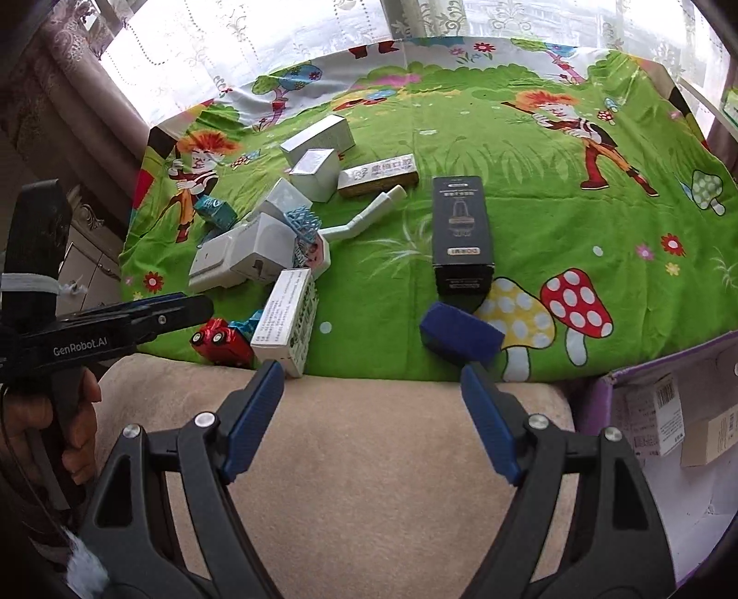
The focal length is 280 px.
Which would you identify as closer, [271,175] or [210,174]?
[271,175]

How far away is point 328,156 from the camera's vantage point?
0.851ft

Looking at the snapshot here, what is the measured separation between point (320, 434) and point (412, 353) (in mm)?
85

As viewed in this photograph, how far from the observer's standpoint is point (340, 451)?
0.366 feet

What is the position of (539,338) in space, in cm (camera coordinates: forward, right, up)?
(16.3, 11.0, -3.5)

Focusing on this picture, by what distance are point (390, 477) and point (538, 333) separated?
0.131 meters

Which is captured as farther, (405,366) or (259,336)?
(405,366)

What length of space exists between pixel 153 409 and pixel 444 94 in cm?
51.9

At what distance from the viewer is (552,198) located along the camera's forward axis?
214mm

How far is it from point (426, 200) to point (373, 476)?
0.221 metres

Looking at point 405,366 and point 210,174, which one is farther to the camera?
point 210,174

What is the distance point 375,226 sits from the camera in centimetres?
24.6

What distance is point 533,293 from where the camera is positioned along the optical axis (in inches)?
7.05

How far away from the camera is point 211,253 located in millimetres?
259

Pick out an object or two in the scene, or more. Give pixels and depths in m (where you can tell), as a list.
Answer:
- dark blue box (459, 335): 0.154 m
- beige cushion (369, 461): 0.107 m
- purple-rimmed white bin (692, 503)
- black box (461, 233): 0.173 m

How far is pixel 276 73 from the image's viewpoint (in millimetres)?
494

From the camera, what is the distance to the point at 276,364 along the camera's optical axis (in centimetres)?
10.9

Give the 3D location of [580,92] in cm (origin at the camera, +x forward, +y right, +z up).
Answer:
(29.7, 35.1, 32.9)
